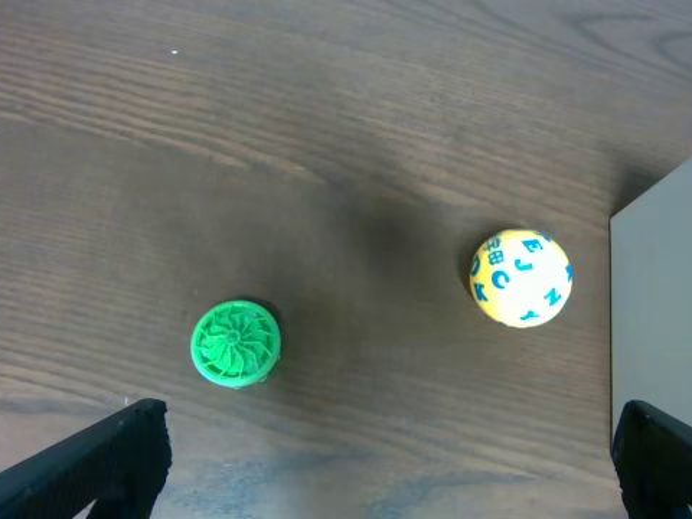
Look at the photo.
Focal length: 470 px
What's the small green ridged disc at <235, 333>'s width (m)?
Measured across, the small green ridged disc at <235, 333> comes to 0.052 m.

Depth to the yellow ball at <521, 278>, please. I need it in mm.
The z-distance from the camera to the yellow ball at <521, 278> is 284 mm.

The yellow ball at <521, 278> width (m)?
A gripper closing on the yellow ball at <521, 278> needs an opening of about 0.063 m.

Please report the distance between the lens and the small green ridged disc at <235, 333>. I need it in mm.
From the lens, the small green ridged disc at <235, 333> is about 280 mm away.

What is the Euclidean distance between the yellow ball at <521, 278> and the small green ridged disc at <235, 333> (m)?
distance from the yellow ball at <521, 278> to the small green ridged disc at <235, 333> is roughly 0.175 m

